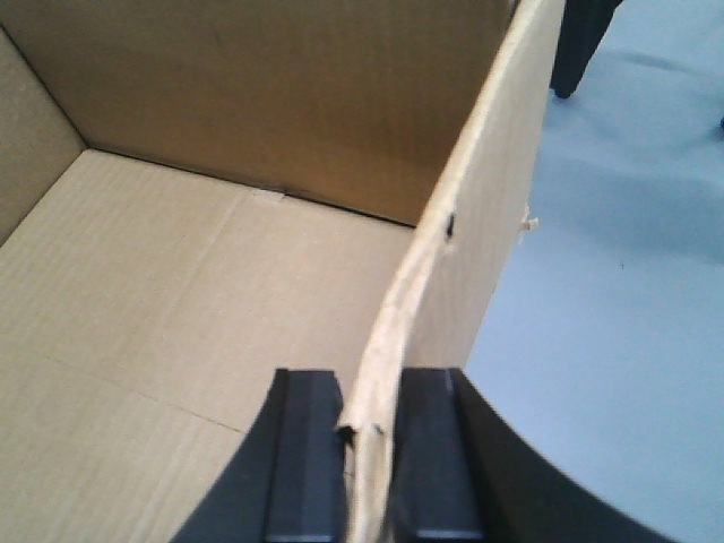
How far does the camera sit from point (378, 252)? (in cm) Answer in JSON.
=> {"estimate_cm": 34.5}
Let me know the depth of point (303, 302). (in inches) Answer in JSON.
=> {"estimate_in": 12.8}
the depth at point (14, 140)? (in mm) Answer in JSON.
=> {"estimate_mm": 363}
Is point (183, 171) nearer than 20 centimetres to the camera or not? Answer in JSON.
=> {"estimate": false}
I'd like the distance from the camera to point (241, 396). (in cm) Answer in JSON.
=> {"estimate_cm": 29.9}
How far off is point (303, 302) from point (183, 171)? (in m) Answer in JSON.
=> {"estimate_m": 0.132}
